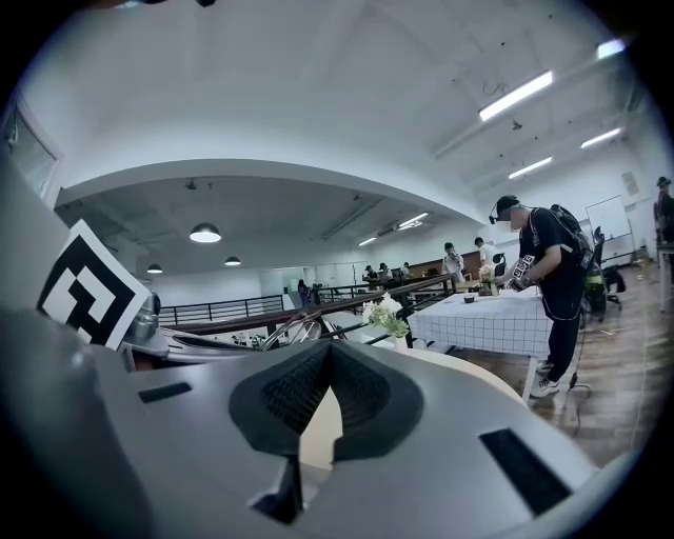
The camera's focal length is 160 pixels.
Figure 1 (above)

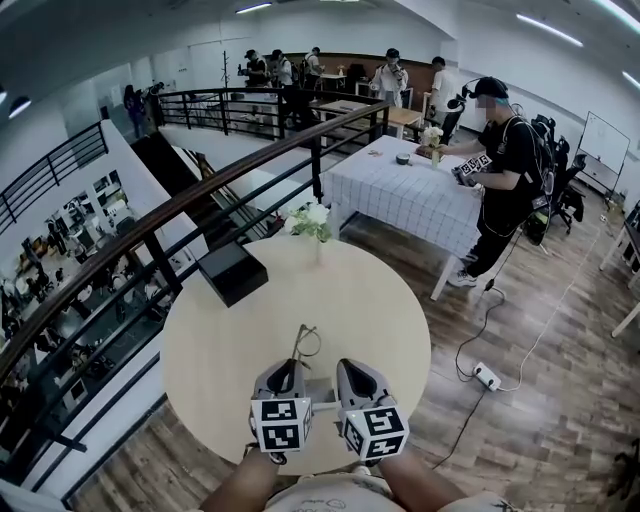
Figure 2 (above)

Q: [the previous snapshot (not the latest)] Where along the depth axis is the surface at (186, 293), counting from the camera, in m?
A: 4.36
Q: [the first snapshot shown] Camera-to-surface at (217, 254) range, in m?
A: 4.84
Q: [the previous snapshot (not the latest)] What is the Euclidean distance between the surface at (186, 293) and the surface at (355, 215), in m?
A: 6.40
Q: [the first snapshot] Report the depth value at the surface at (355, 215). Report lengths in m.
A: 4.94
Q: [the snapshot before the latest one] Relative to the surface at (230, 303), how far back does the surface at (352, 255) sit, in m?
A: 1.62
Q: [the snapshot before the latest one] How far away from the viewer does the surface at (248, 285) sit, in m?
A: 5.39
